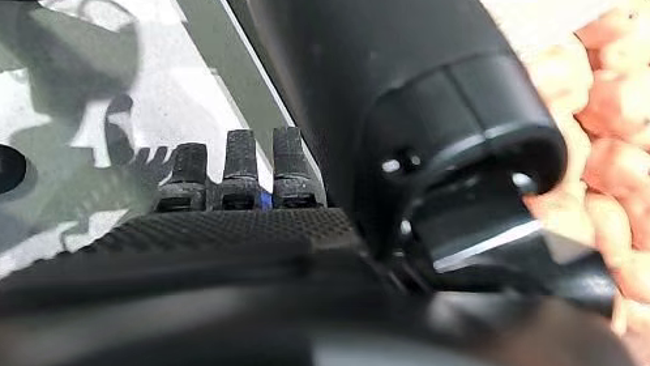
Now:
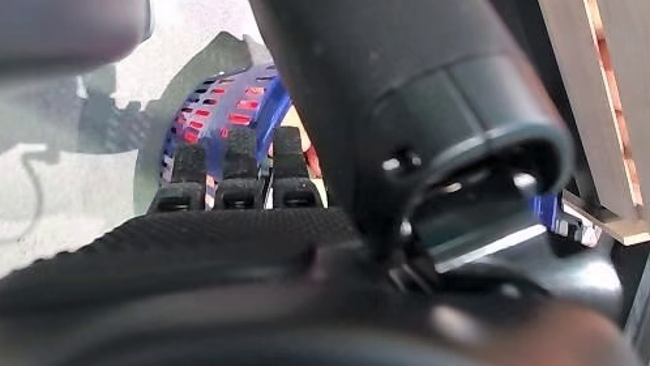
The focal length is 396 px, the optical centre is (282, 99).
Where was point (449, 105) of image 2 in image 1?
on the gripper
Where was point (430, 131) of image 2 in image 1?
on the gripper
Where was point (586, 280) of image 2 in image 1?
on the gripper
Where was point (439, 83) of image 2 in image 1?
on the gripper
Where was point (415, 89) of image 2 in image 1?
on the gripper
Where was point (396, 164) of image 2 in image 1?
on the gripper
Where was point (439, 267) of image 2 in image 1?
on the gripper
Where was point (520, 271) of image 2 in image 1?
on the gripper
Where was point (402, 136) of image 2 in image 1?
on the gripper
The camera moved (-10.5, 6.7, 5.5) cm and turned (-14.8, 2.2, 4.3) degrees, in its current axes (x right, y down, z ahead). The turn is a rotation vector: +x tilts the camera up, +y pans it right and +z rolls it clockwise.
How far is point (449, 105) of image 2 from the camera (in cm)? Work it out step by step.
Same point in image 1: it moves with the camera, so can't triangulate
Depth ≈ 5.4 cm
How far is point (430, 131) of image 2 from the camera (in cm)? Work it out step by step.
Same point in image 1: it moves with the camera, so can't triangulate
Depth ≈ 5.4 cm
